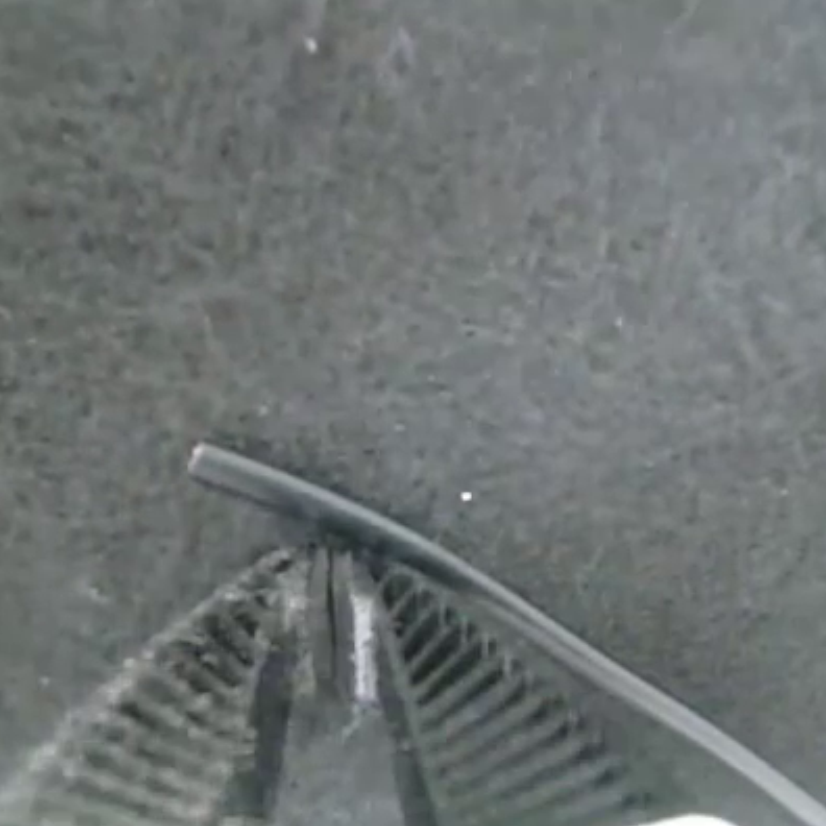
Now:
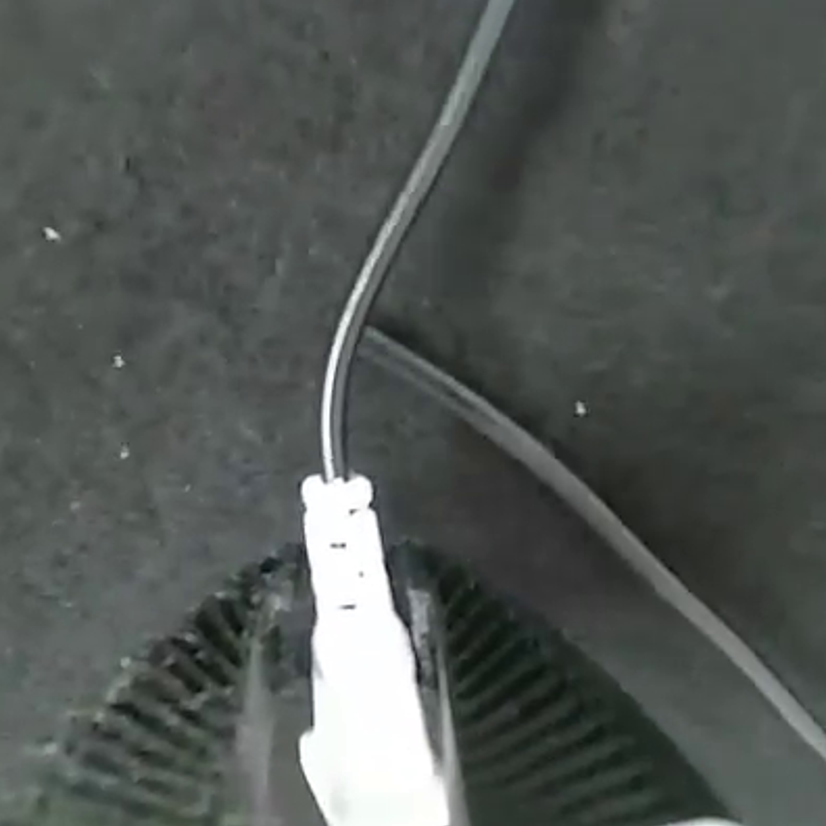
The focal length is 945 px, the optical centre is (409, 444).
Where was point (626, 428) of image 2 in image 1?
[522, 505]
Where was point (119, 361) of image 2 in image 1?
out of view
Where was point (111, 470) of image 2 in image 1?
out of view
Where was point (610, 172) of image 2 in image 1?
[420, 221]
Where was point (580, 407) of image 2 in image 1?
[464, 491]
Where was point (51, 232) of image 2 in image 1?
out of view
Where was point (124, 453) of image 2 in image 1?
out of view
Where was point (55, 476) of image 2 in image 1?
out of view
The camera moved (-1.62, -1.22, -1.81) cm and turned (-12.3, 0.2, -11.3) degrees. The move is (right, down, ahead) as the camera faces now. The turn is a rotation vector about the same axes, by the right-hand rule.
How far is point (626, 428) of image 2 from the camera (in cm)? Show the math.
Match in image 1: (522, 505)
Lens distortion: small
Corrected for the turn = (522, 505) rotated by (12.3, -0.2, 11.3) degrees = (525, 323)
Disparity in y = 323 - 428 = -105 px
Pixels from centre = 323 - 444 = -121 px
Depth = (focal length * move down - pixels from centre * move ahead) / disparity = (945 * (-1.22) - (-121) * (-1.81)) / (-105) = (-1152.9 - 219.01) / (-105) = -1371.91 / (-105) = 13.1 cm
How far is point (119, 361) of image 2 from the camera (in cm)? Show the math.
Match in image 1: out of view, so can't triangulate
Depth ≈ 13.0 cm
